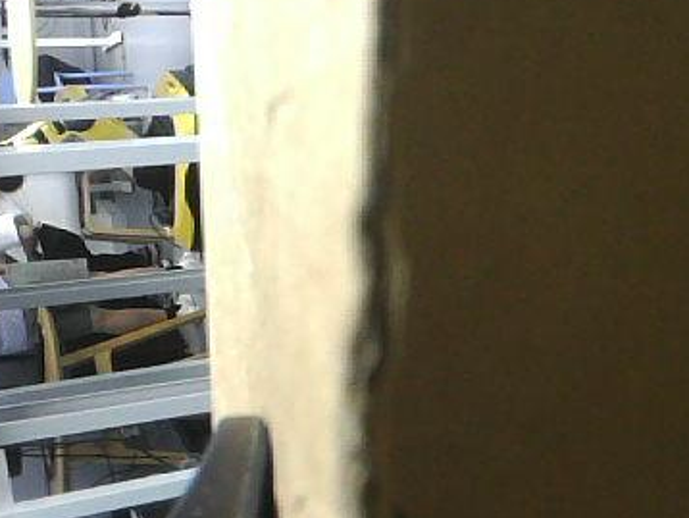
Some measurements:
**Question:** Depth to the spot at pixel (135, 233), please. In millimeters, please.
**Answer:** 3653 mm

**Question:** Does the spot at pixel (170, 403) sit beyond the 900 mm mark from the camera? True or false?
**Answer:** True

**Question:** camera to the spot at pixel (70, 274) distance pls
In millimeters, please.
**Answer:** 3496 mm

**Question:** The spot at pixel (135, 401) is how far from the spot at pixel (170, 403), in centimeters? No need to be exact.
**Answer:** 7 cm

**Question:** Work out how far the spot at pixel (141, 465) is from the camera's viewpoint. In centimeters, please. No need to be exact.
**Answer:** 356 cm

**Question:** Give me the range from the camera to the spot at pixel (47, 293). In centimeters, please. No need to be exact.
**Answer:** 292 cm

